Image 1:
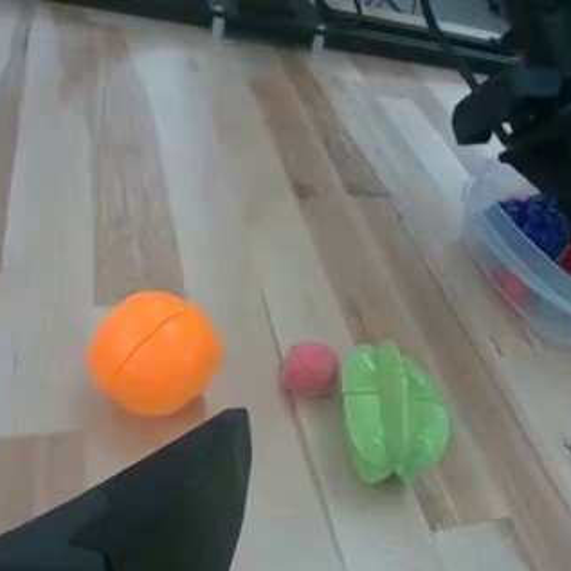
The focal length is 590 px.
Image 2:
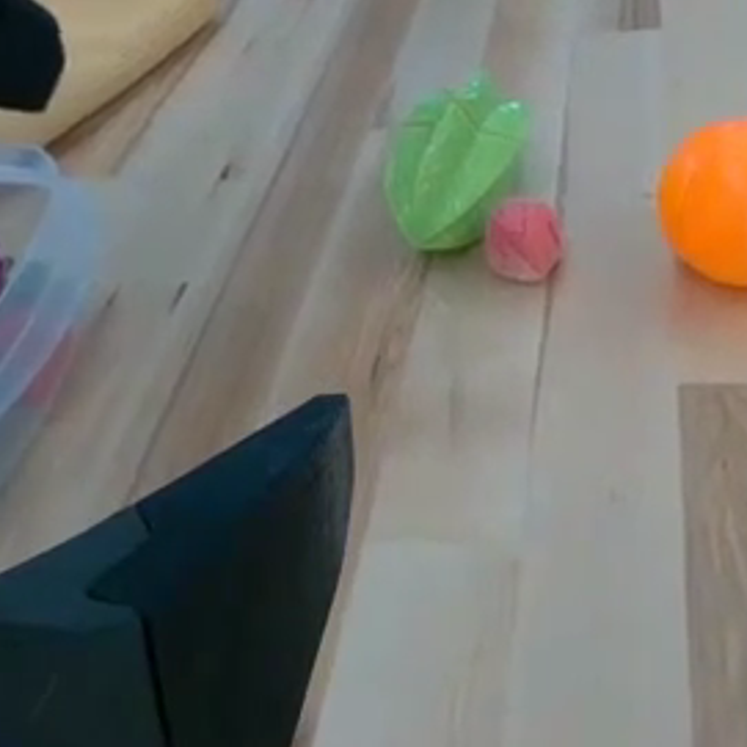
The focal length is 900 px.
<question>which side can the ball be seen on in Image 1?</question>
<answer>left</answer>
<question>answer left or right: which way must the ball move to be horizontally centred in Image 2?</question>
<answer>left</answer>
